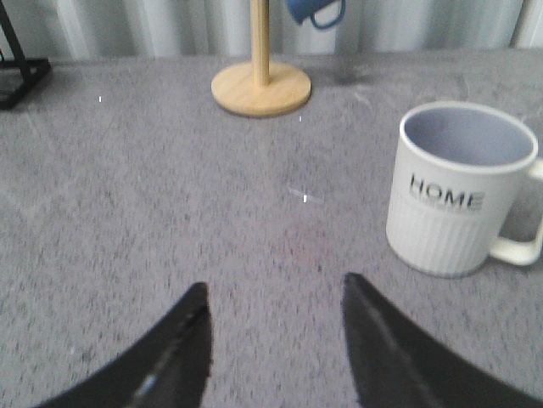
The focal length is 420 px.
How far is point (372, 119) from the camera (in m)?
0.488
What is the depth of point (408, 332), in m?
0.083
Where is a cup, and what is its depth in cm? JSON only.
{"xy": [457, 191], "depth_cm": 25.7}
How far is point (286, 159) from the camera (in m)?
0.430
